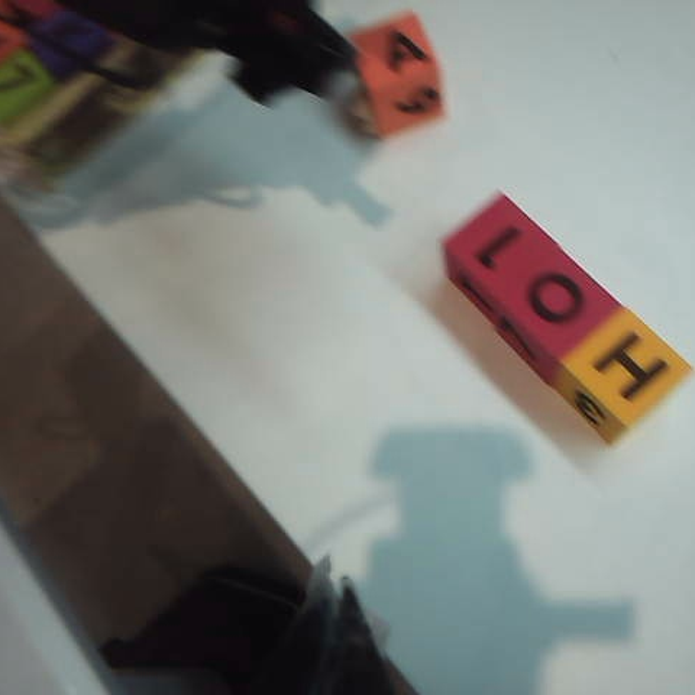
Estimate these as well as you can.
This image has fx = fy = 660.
Q1. the yellow block near (x=618, y=372) how wide
Report lengths in meters. A rough figure will do.
A1. 0.06

Q2. Please give distance of the pink block near (x=542, y=303) from the yellow block near (x=618, y=372). Report lengths in meters. A rough figure will do.
A2. 0.05

